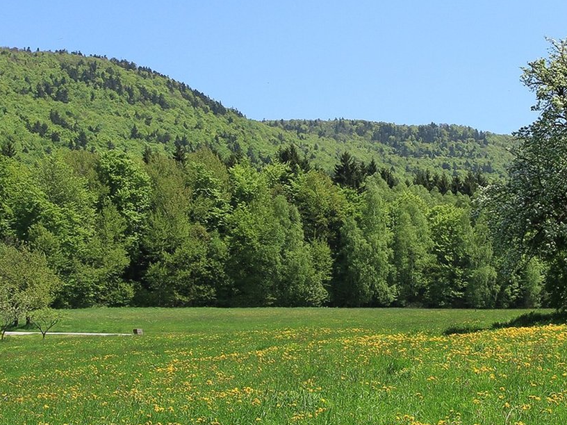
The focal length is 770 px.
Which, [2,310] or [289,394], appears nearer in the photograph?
[289,394]

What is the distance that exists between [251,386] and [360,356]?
484 cm

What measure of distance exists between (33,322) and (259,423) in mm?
66376

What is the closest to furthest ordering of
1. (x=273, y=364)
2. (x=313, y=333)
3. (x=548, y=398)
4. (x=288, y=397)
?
(x=548, y=398) < (x=288, y=397) < (x=273, y=364) < (x=313, y=333)

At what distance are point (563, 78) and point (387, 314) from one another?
4932cm

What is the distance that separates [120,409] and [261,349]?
1399 cm

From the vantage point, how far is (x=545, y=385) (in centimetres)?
1143

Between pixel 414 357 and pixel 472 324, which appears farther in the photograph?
pixel 472 324

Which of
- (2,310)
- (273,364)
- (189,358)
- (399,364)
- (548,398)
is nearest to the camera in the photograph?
(548,398)

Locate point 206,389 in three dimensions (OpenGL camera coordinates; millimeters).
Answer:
(-1566, -3665, -16055)

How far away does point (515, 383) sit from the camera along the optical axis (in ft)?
39.0

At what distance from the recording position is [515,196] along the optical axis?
3087cm

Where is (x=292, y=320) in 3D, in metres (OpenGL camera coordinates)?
(0.99, -10.03, -71.54)

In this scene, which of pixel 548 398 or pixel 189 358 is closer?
pixel 548 398

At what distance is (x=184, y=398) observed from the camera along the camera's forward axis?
14553mm

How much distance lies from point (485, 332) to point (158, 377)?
10.8 m

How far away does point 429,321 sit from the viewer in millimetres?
57194

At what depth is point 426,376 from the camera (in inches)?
539

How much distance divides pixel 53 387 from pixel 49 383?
6.10 ft

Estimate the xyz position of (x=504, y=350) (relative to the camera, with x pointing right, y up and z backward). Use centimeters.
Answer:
(487, -303, -1658)

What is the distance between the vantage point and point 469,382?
12.3m

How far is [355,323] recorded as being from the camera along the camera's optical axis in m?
60.5

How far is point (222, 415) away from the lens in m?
11.3
